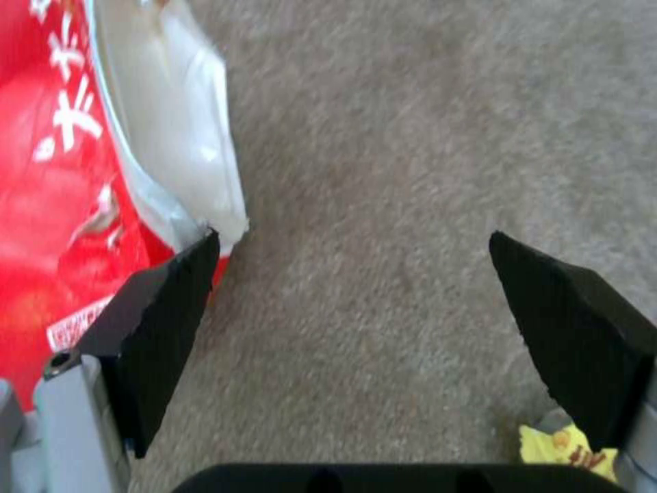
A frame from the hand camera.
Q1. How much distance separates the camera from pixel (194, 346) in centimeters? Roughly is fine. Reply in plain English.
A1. Pixel (194, 346) is at a depth of 15 cm.

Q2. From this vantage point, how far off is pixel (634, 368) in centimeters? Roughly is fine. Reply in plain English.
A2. Pixel (634, 368) sits 7 cm from the camera.

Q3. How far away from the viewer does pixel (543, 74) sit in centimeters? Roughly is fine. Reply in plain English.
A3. Pixel (543, 74) has a depth from the camera of 22 cm.

